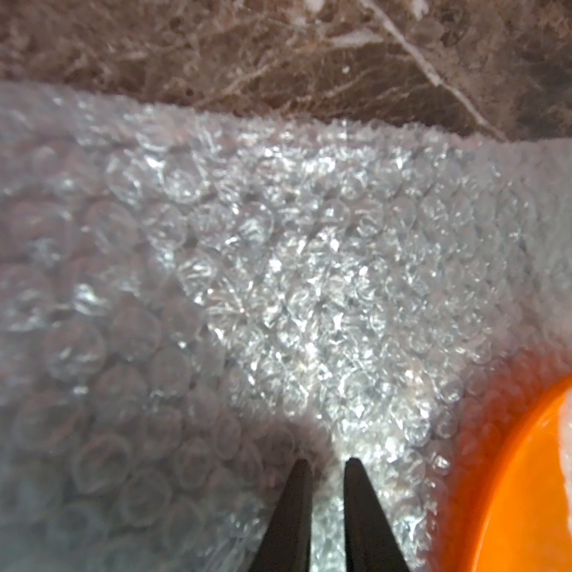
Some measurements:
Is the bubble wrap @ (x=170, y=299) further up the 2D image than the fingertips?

Yes.

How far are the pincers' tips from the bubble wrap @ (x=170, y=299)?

2.5 in.

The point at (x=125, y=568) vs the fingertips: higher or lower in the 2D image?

Lower.

